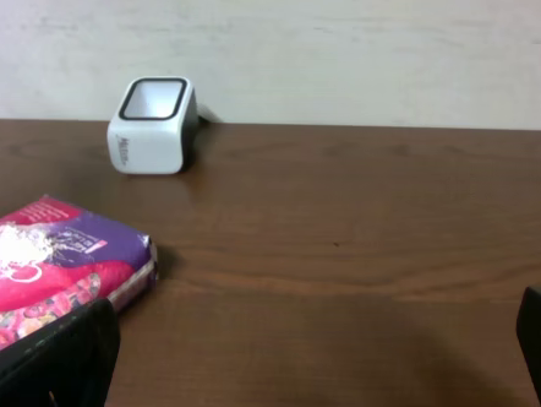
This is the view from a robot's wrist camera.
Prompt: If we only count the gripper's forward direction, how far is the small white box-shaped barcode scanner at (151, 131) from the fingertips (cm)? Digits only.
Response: 36.9

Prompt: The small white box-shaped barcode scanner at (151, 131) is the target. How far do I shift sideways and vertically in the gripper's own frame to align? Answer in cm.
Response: left: 18.6 / down: 6.3

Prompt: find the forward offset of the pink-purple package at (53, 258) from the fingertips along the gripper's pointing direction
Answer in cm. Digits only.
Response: 14.9

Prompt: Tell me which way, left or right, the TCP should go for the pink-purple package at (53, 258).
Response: left

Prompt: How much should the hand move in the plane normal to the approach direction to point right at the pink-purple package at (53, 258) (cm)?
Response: left: 17.4 / down: 8.5

